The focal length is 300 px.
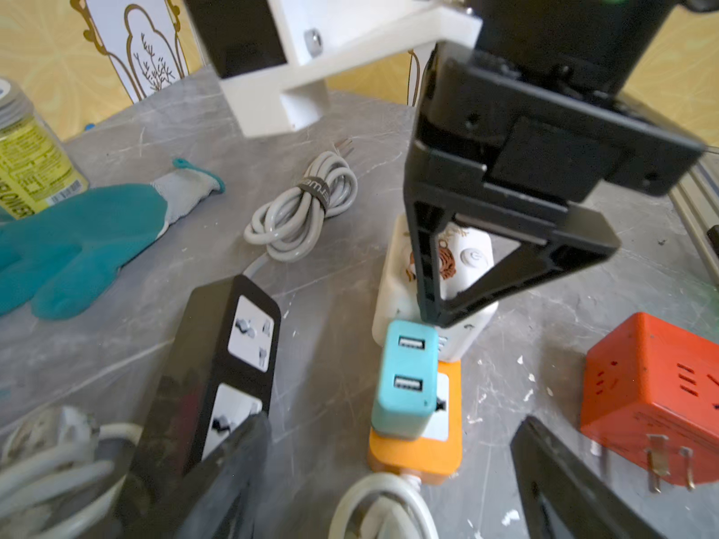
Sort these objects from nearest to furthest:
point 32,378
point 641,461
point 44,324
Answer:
1. point 641,461
2. point 32,378
3. point 44,324

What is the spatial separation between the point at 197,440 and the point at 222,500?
0.071 metres

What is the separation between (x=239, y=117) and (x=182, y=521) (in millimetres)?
89

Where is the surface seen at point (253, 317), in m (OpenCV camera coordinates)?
(-0.064, 0.028, 0.194)

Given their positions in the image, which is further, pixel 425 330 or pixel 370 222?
pixel 370 222

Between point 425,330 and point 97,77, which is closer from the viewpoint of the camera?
point 425,330

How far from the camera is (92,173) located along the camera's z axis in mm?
342

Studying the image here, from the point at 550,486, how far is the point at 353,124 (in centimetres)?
43.1

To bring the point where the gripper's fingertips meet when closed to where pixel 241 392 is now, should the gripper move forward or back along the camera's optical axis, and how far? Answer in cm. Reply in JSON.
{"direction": "forward", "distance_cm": 7.3}

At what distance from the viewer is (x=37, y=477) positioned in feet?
0.431

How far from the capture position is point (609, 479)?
0.171 meters

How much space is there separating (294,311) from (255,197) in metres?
0.142

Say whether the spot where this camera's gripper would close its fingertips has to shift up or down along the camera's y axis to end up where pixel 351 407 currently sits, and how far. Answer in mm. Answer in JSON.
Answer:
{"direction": "down", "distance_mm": 35}

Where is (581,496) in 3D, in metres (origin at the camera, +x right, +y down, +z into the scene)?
(0.046, 0.044, 0.060)

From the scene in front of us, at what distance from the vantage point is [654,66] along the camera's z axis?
0.376m

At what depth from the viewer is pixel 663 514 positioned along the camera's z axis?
6.29 inches

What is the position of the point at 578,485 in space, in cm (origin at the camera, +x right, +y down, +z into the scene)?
(4.7, 4.4, 6.2)

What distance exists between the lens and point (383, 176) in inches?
13.81

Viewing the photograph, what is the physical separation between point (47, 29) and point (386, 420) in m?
0.538

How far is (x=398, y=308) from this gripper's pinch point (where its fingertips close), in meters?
0.068

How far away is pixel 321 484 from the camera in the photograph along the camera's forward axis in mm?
173

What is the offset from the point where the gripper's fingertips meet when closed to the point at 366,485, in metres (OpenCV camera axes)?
(-0.005, 0.047, 0.049)

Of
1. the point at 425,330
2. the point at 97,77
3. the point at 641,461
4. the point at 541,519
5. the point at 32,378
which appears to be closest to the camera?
the point at 541,519

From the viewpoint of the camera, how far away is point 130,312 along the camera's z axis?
0.240m

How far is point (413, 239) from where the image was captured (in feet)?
0.337

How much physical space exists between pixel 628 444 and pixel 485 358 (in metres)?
0.091

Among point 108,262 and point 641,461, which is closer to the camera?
point 641,461
